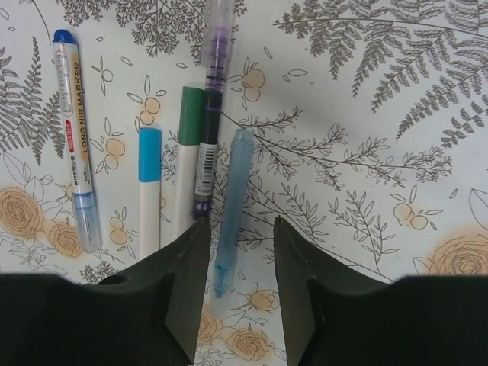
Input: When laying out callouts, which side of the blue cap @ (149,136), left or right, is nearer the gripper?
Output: right
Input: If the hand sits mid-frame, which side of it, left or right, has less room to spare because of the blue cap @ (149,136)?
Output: left
